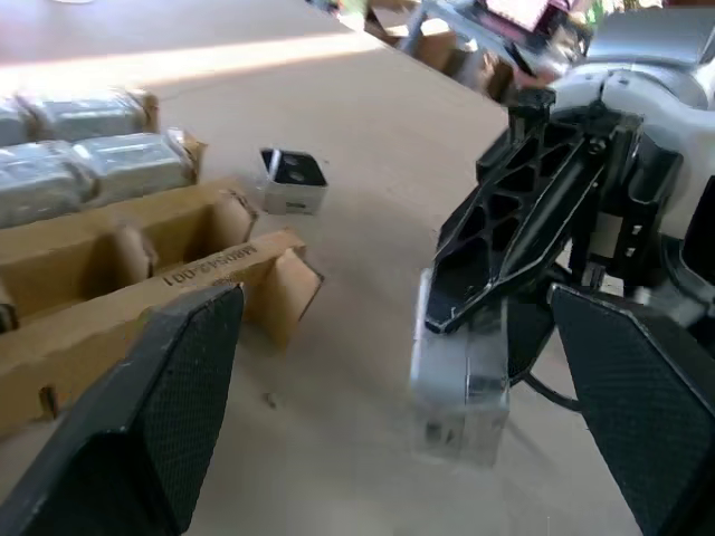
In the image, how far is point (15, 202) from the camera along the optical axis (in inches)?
6.38

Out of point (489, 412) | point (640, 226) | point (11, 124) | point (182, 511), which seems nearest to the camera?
point (182, 511)

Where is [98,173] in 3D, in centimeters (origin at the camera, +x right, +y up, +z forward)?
(-11.0, 4.1, 18.5)

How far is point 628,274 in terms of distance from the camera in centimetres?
14.3

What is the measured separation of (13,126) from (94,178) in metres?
0.050

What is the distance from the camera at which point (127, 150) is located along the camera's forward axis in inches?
7.82

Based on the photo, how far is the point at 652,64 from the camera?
15.0 centimetres

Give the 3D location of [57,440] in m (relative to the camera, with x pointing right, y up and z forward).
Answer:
(-0.038, -0.022, 0.055)

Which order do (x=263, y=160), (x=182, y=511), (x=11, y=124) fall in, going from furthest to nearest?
(x=263, y=160) > (x=11, y=124) > (x=182, y=511)

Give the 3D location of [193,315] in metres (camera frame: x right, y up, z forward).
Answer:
(-0.029, -0.008, 0.076)

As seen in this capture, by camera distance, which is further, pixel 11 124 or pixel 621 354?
pixel 11 124

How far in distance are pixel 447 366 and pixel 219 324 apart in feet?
0.188

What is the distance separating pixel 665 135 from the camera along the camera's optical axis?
0.139 meters

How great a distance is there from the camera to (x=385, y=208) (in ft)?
1.062

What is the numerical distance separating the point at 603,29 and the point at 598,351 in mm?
141

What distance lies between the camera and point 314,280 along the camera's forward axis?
0.190 meters

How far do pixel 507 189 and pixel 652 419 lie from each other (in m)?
0.075

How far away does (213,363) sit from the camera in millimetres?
81

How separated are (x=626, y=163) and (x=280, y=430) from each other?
0.511ft

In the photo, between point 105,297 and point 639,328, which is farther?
point 105,297

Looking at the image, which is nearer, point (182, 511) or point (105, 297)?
point (182, 511)

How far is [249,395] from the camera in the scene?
0.183m
